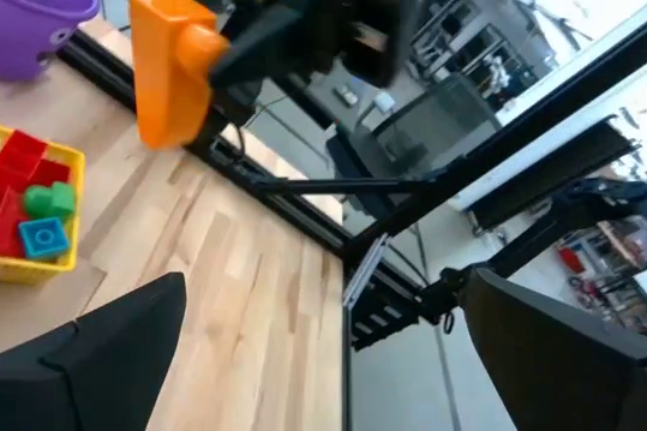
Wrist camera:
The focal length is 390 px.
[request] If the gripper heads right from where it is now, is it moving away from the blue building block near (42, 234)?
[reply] yes
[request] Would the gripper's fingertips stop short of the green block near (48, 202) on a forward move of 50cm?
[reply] no
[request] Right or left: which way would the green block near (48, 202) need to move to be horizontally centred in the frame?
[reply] right
